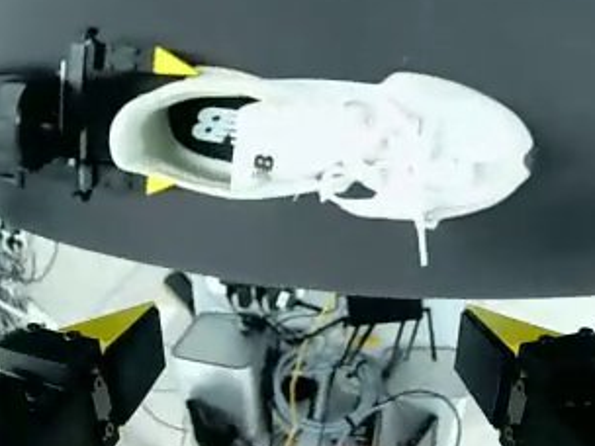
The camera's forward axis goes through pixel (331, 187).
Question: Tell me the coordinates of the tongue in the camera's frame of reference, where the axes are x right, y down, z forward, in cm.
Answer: (-1.5, -1.4, 21.8)

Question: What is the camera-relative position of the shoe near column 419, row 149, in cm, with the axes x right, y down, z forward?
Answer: (6.3, -0.9, 23.7)

